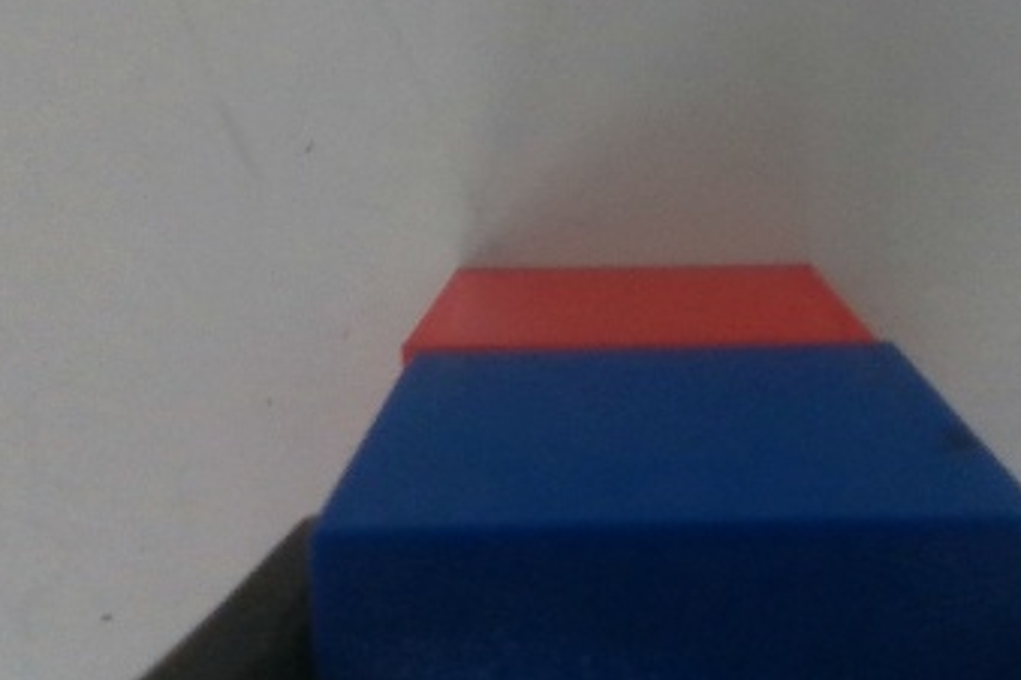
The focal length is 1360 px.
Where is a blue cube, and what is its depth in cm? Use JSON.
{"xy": [676, 591], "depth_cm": 9.8}
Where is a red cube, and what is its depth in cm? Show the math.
Location: (627, 308)
Edge pixels: (424, 316), (842, 299)
Span in pixels = √((842 − 424)² + (316 − 299)²) = 418 px
Real span ≈ 5.4 cm
Depth = focal length × real span ÷ span in pixels = 1360 × 5.4 ÷ 418 = 17.6 cm
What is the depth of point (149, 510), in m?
0.193
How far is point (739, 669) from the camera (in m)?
0.098
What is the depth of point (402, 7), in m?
0.185
